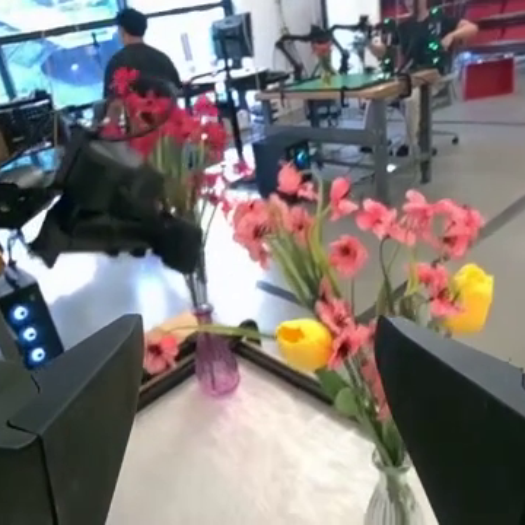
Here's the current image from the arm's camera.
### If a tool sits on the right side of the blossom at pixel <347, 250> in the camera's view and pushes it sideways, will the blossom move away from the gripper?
no

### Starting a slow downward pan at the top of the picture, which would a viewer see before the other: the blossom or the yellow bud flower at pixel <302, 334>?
the blossom

